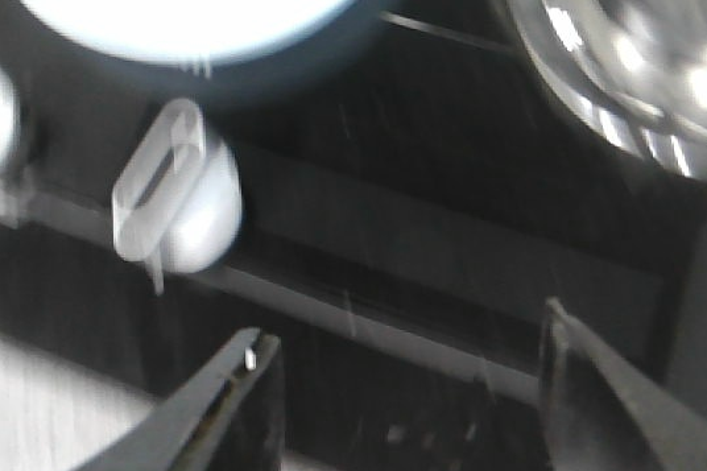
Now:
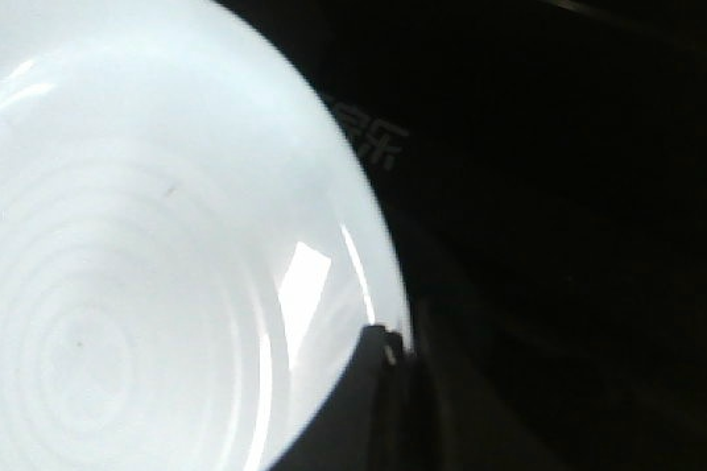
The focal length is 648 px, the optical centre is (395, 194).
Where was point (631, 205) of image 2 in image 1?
[386, 90]
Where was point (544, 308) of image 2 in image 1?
[331, 167]
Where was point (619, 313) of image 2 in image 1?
[383, 163]
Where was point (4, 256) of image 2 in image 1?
out of view
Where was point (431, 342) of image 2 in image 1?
on the gripper
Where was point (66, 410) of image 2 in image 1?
out of view
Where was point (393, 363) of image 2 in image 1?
on the gripper
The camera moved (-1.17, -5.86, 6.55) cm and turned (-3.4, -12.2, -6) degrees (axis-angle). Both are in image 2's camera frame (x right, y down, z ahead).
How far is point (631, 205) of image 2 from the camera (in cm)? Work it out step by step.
Match in image 1: (386, 90)
Lens distortion: small
Corrected for the turn = (386, 90) rotated by (3.4, 12.2, 6) degrees = (540, 54)
Shift in y = 54 - 205 = -151 px
Pixels from centre = 54 - 194 = -140 px
Depth = (focal length × move down - pixels from centre × move ahead) / shift = (648 × (-5.86) - (-140) × 6.55) / (-151) = (-3797.28 - (-917)) / (-151) = -2880.28 / (-151) = 19.1 cm
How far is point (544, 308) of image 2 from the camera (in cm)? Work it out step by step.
Match in image 1: (331, 167)
Lens distortion: small
Corrected for the turn = (331, 167) rotated by (3.4, 12.2, 6) degrees = (475, 129)
Shift in y = 129 - 308 = -179 px
Pixels from centre = 129 - 194 = -65 px
Depth = (focal length × move down - pixels from centre × move ahead) / shift = (648 × (-5.86) - (-65) × 6.55) / (-179) = (-3797.28 - (-425.75)) / (-179) = -3371.53 / (-179) = 18.8 cm
